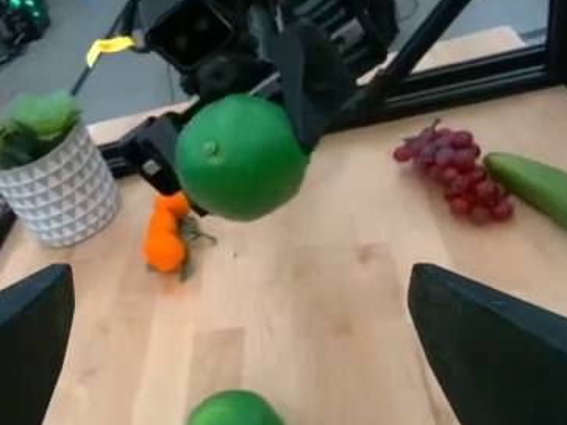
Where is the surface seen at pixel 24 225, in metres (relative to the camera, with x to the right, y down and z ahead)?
(-0.365, 0.019, 0.666)

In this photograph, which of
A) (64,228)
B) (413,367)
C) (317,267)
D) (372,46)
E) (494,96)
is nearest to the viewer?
(372,46)

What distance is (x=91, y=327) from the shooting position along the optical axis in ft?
1.65

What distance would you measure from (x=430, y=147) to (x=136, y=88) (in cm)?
285.3

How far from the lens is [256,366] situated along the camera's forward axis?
1.426 feet

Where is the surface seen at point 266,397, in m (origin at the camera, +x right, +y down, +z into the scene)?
(-0.015, 0.148, 0.411)

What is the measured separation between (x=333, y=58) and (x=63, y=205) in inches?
16.14

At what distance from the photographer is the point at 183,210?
57.6cm

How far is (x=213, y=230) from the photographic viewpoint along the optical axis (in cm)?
57.7

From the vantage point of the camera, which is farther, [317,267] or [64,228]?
[64,228]

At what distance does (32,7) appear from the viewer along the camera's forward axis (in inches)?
169.10

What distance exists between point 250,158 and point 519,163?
355mm

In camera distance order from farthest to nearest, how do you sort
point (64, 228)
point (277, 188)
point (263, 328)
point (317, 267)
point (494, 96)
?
point (494, 96) > point (64, 228) > point (317, 267) > point (263, 328) > point (277, 188)

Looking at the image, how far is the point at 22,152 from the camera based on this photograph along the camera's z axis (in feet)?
1.75

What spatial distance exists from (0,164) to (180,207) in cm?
21.6

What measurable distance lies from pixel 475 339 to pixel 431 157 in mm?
452

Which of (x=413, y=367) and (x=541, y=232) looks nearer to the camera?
(x=413, y=367)

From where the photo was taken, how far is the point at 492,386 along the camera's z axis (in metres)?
0.09

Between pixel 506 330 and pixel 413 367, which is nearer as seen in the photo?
pixel 506 330

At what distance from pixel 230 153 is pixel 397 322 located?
26.2 centimetres

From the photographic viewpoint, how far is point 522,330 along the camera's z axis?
0.08 metres

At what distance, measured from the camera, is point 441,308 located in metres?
0.11

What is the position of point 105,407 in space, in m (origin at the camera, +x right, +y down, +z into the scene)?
(-0.157, 0.172, 0.431)
